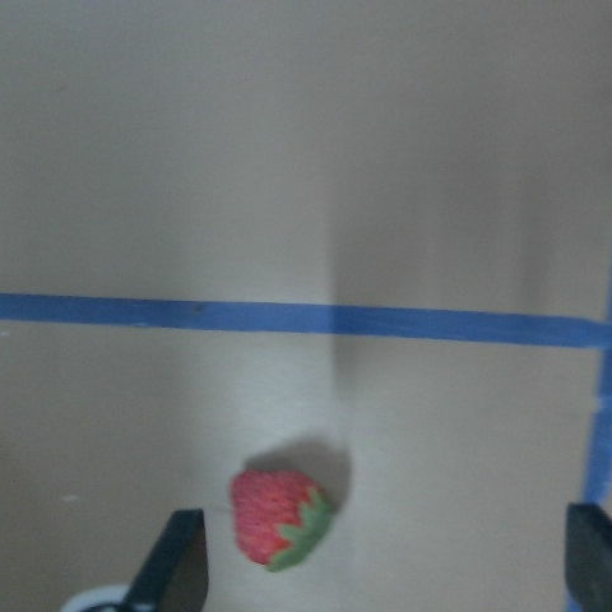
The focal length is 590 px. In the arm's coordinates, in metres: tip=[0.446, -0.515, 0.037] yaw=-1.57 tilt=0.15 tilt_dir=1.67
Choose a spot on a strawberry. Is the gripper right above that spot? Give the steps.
Strawberry: pixel (282, 510)
Spot straight below the gripper: (392, 460)
Offset right in the image: about -0.033 m
Offset up in the image: about -0.008 m
Image right, in the arm's axes = (cos(yaw), sin(yaw)) = (cos(-1.57), sin(-1.57)) = (0.001, -1.000)
Image up, in the arm's axes = (-sin(yaw), cos(yaw)) = (1.000, 0.001)
Move = offset right * image right + offset up * image up = -0.033 * (0.001, -1.000) + (-0.008) * (1.000, 0.001) = (-0.008, 0.033) m
Goal = tip + move = (0.446, -0.515) + (-0.008, 0.033) = (0.438, -0.482) m
Length of the move = sqrt((-0.008)^2 + 0.033^2) = 0.034 m
Lined up (within 0.02 m)? 0.034 >= 0.02, so no
